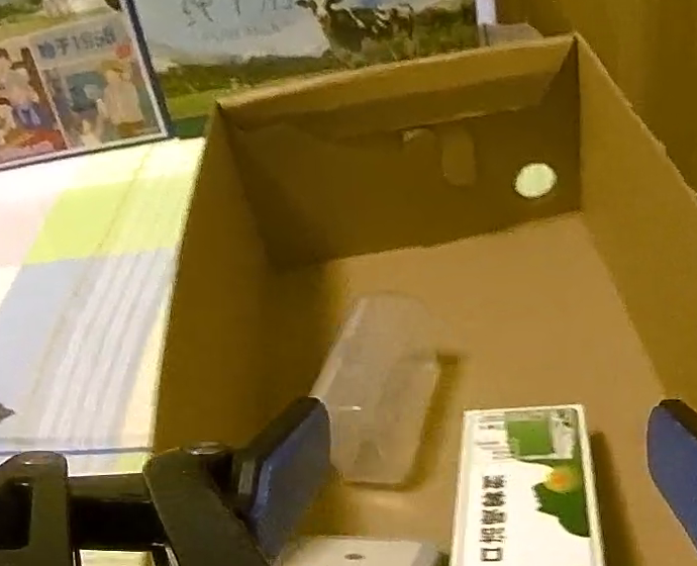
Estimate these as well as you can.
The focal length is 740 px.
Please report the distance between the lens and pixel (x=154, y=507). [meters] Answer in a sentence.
In camera coordinates, pixel (x=154, y=507) has a depth of 0.096 m.
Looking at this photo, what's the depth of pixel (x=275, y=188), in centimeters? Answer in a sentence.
The camera sees pixel (x=275, y=188) at a depth of 44.4 cm.
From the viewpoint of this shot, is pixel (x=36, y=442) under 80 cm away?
Yes
